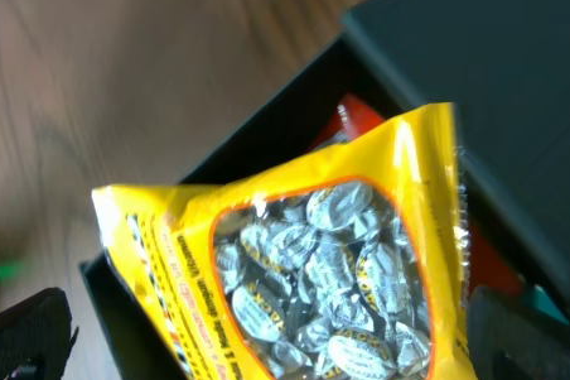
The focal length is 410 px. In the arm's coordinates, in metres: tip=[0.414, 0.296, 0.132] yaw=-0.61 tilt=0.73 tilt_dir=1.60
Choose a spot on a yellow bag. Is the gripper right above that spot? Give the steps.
Yellow bag: pixel (303, 278)
Spot straight below the gripper: (341, 286)
Gap right in the image: about -0.015 m
Gap up in the image: about 0.002 m
Image right, in the arm's axes = (cos(yaw), sin(yaw)) = (cos(-0.61), sin(-0.61)) = (0.820, -0.573)
Image up, in the arm's axes = (-sin(yaw), cos(yaw)) = (0.573, 0.820)
Move = gap right * image right + gap up * image up = -0.015 * (0.820, -0.573) + 0.002 * (0.573, 0.820) = (-0.011, 0.010) m
Goal = tip + move = (0.414, 0.296) + (-0.011, 0.010) = (0.403, 0.306) m
Length of the move = sqrt((-0.011)^2 + 0.010^2) = 0.015 m
Lined up (within 0.02 m)? 0.015 < 0.02, so yes
